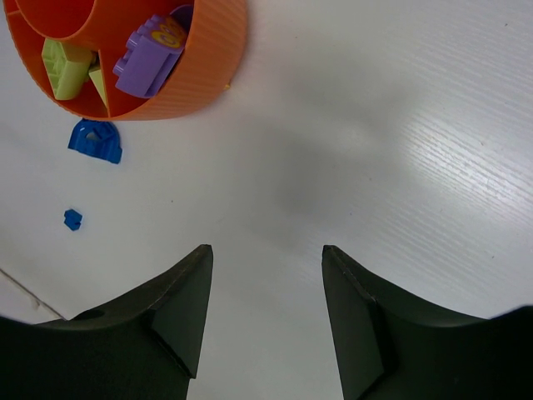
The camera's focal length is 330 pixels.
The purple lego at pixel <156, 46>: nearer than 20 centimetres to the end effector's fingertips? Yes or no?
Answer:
yes
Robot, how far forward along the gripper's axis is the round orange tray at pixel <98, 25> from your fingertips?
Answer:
roughly 11.1 centimetres
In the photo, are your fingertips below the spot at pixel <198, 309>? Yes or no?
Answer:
no
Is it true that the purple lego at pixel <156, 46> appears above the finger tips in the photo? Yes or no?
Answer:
yes
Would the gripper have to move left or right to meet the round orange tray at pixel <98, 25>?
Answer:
left
